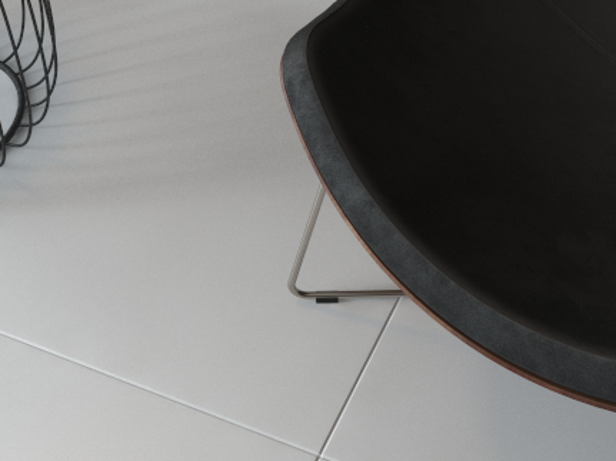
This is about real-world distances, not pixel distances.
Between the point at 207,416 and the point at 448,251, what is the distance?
18.4 inches

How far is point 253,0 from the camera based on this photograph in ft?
7.10

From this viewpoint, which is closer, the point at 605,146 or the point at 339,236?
the point at 605,146

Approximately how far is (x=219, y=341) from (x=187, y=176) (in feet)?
0.99

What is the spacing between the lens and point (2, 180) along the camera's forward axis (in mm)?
1926

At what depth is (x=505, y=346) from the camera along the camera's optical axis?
49.2 inches

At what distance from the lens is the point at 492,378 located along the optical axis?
5.43 ft

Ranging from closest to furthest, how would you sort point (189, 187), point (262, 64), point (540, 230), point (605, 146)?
point (540, 230) → point (605, 146) → point (189, 187) → point (262, 64)

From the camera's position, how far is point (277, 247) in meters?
1.81

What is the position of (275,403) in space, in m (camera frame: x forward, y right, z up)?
(1.65, -0.04, -0.21)

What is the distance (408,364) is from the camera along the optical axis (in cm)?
167

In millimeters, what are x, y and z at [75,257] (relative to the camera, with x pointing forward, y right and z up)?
(1824, -325, -35)

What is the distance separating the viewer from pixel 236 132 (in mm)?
1963

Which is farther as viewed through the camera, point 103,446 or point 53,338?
point 53,338

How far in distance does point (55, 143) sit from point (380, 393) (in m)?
0.67

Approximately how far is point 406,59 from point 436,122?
3.4 inches

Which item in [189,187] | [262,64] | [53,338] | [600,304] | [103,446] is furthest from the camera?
[262,64]

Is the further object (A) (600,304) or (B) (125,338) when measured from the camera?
(B) (125,338)

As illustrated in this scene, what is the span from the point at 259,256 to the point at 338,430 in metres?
0.30

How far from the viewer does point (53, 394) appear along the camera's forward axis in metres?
1.68

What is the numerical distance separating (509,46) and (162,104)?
663mm

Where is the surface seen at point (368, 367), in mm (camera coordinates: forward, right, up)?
(1677, 79, -174)

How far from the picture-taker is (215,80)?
2.04 meters
